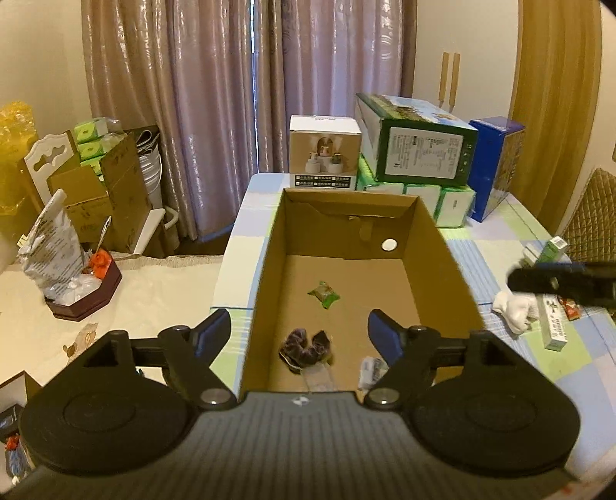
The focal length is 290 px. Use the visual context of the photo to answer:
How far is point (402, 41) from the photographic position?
3.760 feet

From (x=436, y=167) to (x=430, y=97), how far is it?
34.27 inches

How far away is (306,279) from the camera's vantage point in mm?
456

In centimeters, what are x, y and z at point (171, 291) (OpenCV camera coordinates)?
(-38.4, 14.1, 78.4)

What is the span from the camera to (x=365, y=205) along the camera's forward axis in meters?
0.427

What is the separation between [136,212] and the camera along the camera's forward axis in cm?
108.9

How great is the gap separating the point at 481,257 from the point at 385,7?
135.3 centimetres

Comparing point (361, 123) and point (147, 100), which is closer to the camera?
point (361, 123)

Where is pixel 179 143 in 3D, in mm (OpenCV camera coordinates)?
(-670, -555, 1424)

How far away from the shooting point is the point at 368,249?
0.480 m

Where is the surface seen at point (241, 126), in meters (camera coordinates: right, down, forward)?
(-0.321, -0.638, 1.447)

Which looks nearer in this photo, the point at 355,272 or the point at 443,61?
the point at 355,272

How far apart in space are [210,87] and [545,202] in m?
1.652

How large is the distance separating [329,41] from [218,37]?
21.92 inches

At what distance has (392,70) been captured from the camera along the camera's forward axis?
1259mm

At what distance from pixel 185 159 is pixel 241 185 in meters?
0.366

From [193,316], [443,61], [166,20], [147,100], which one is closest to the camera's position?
[193,316]

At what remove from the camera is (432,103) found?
3.552ft

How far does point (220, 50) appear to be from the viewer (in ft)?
3.828

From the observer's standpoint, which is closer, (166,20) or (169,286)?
(169,286)

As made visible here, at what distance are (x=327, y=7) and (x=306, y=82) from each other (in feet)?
1.395

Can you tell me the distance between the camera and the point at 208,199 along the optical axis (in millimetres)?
1666

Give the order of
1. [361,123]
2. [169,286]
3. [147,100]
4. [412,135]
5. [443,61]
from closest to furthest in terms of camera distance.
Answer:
[412,135], [361,123], [169,286], [443,61], [147,100]
